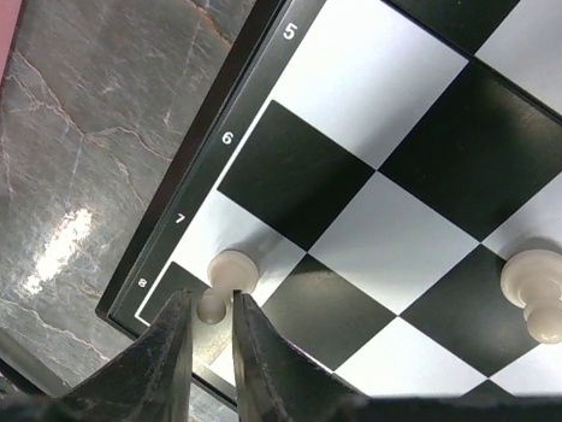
Prompt: Tell me which way the board at <469, 115> should move sideways to be centred in the frame.
Response: Left.

Prompt: Direction in the image for moving the white pawn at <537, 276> to the board at <469, 115>? Answer up or down.
Response: Up.

Prompt: Is the end effector positioned to the right of the white pawn? True or false?
Response: False.

